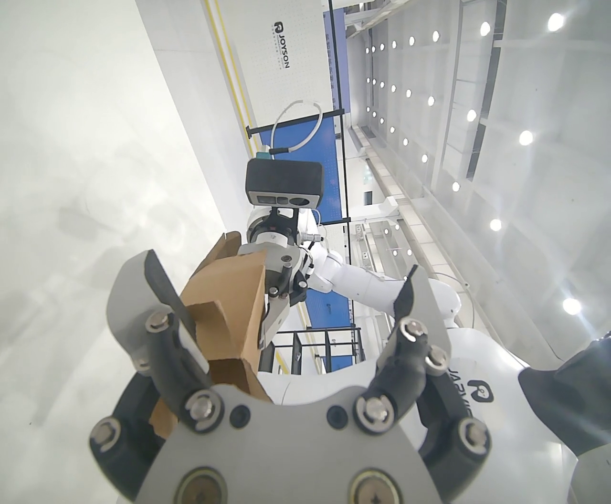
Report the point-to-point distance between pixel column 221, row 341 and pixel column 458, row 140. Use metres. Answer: 5.90 meters.
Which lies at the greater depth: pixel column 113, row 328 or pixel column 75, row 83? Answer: Pixel column 75, row 83.
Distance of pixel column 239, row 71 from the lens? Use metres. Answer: 2.42 meters.
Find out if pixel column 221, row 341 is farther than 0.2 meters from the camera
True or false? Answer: False.
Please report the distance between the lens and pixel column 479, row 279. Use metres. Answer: 4.36 meters.
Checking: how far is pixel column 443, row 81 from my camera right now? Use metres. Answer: 4.33 meters.
